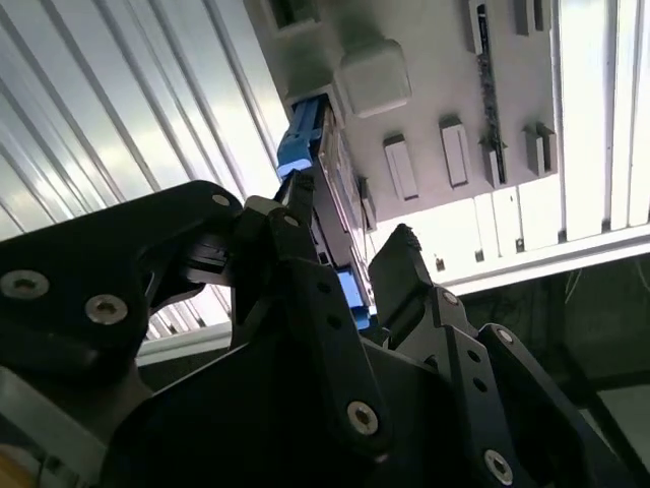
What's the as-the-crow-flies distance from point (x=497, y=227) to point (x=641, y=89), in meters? 0.155 meters.
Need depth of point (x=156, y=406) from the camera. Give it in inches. 2.4 inches.
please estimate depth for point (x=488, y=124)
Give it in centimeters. 32.8 centimeters.
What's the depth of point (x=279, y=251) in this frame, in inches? 4.0 inches.
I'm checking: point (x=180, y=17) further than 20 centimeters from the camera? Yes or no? Yes.
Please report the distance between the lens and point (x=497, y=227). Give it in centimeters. 39.1 centimeters.
